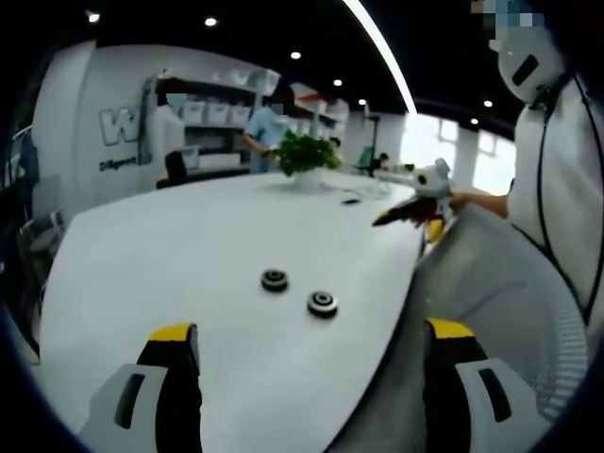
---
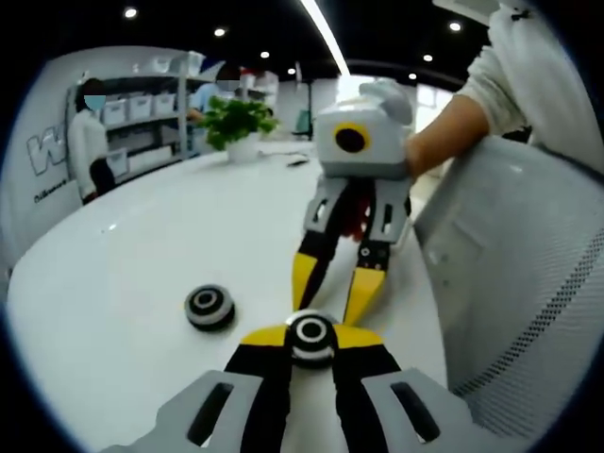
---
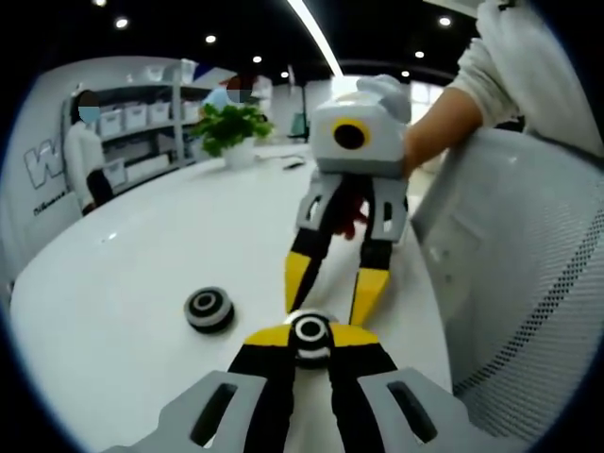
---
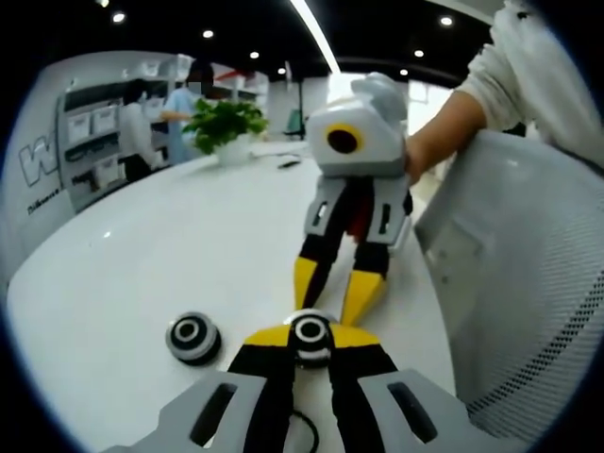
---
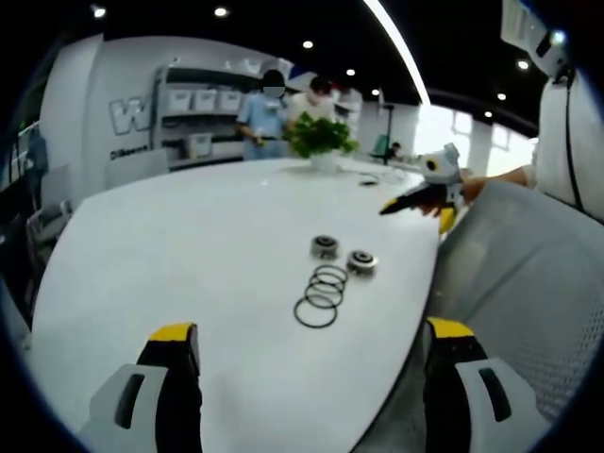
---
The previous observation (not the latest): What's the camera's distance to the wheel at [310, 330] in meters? Somewhere near 0.12 metres.
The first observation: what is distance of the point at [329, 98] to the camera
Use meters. 3.88 metres from the camera.
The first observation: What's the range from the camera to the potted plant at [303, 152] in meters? Around 0.91 metres.
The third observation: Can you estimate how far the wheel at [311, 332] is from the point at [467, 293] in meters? Straight line: 0.18 metres.
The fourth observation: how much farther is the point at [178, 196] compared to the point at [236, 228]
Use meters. My estimate is 0.16 metres.
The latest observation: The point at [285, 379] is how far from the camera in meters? Estimated at 0.13 metres.
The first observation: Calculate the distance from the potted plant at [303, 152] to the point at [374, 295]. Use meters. Somewhere around 0.79 metres.
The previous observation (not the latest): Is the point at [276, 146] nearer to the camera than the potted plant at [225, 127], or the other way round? The potted plant at [225, 127] is the nearer one.
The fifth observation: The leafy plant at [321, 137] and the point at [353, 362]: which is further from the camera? My answer is the leafy plant at [321, 137].
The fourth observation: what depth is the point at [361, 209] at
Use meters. It's about 0.19 metres away.
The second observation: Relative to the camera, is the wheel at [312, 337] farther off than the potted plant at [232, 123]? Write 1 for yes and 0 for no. 0
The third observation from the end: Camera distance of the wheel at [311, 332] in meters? It's 0.13 metres away.
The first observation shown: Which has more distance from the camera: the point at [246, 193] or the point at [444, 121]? The point at [444, 121] is further away.
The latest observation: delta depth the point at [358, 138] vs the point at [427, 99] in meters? Roughly 1.61 metres.
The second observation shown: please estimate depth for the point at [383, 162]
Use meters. Its depth is about 0.14 metres.
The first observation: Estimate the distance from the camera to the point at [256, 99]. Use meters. Looks like 2.18 metres.
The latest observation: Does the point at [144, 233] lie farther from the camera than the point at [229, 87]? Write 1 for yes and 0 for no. 0
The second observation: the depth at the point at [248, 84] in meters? About 2.80 metres from the camera.
